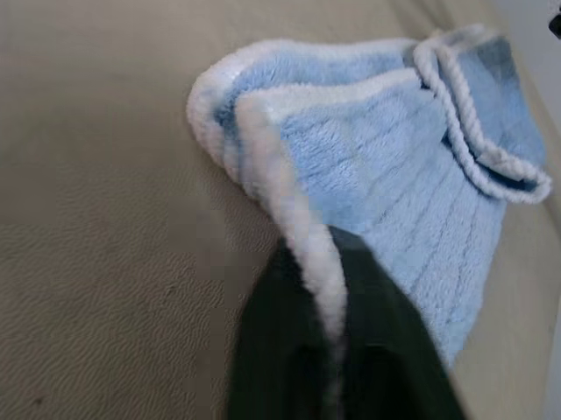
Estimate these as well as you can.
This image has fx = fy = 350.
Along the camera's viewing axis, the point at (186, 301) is 7.8 cm out.
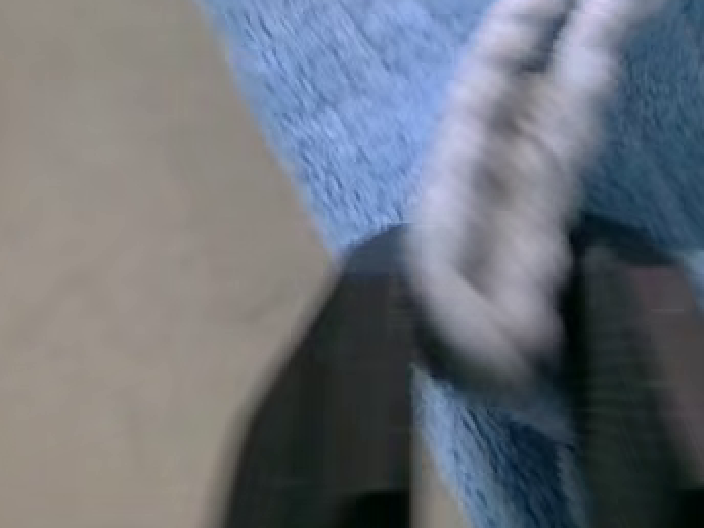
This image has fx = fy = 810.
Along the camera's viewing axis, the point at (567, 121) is 8.5 cm out.
